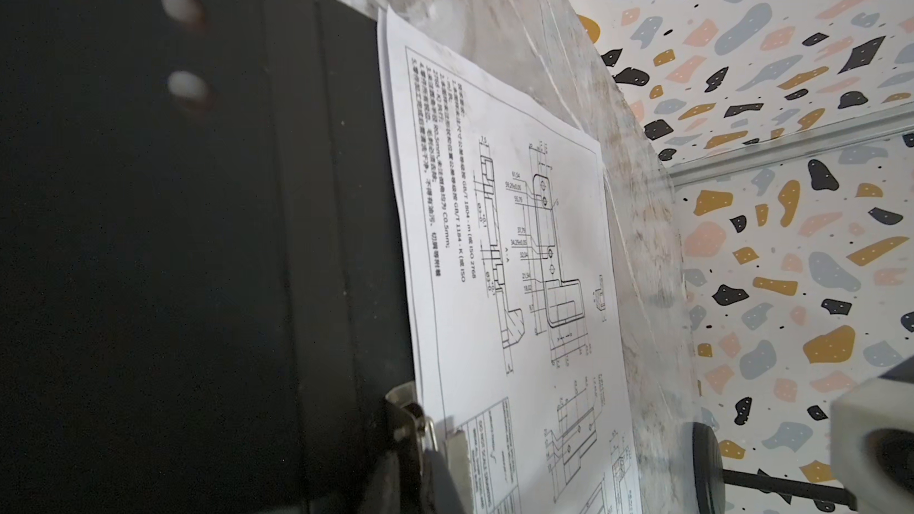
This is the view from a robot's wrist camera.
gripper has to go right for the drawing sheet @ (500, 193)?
Yep

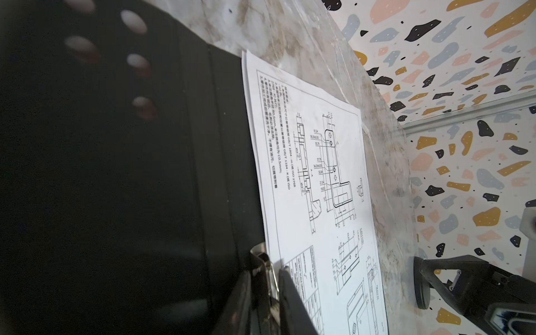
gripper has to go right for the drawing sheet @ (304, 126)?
Yep

